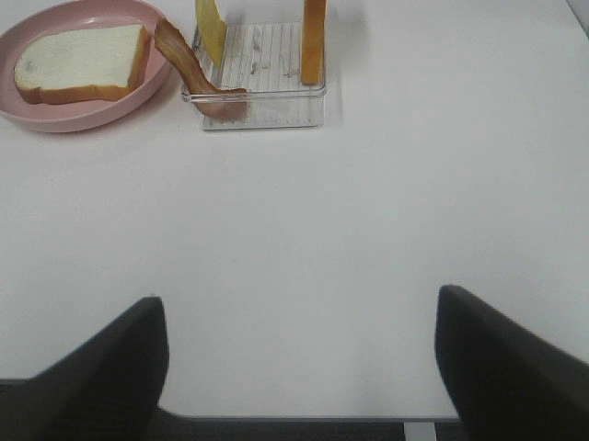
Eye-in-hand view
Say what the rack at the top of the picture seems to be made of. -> Thin metal wire
Which sits in front relative to the camera, the spot at pixel (288, 50) or the spot at pixel (404, 308)? -> spot at pixel (404, 308)
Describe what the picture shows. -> A white tabletop holds a pink plate with a slice of bread and a wire rack with food-like pieces in it, with dark gripper fingers at the bottom corners.
Identify whichever of the spot at pixel (271, 231) and the spot at pixel (125, 42) lies farther from the camera. -> spot at pixel (125, 42)
camera to the plate at (92, 106) distance pls
I need it in centimeters. Number only. -> 47.0
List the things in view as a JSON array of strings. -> ["pink plate", "slice of bread", "wire rack", "bacon-like strip", "yellow piece", "orange-brown piece", "white tabletop", "dark gripper fingers"]
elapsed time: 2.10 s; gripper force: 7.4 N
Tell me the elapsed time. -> The elapsed time is 2.10 s.
